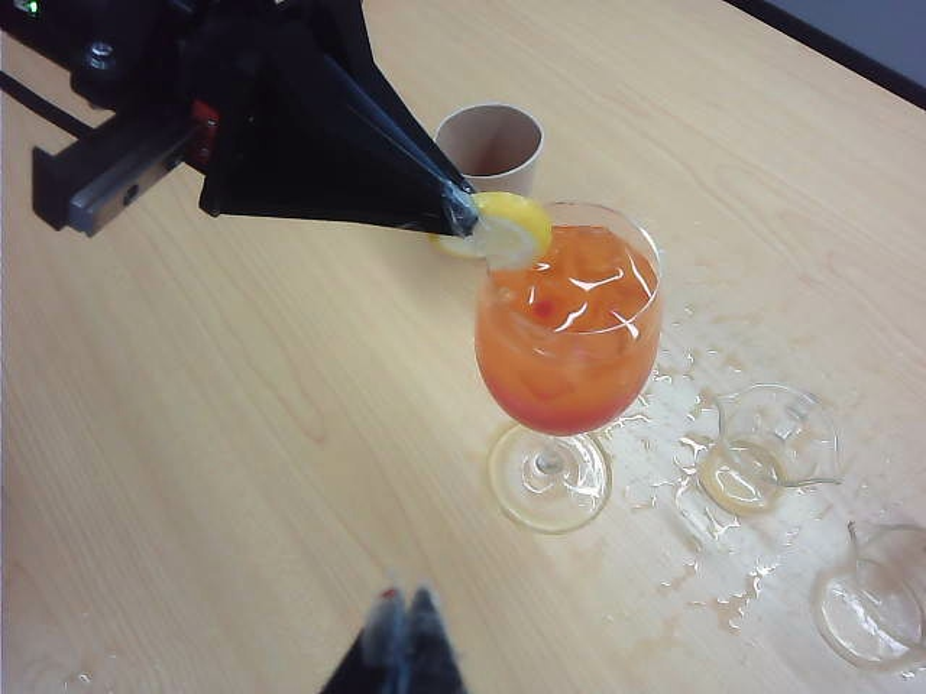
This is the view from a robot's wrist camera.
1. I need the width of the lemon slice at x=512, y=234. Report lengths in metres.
0.028 metres.
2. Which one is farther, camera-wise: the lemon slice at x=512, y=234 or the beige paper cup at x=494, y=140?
The beige paper cup.
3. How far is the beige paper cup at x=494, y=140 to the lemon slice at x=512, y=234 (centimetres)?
27.7 centimetres.
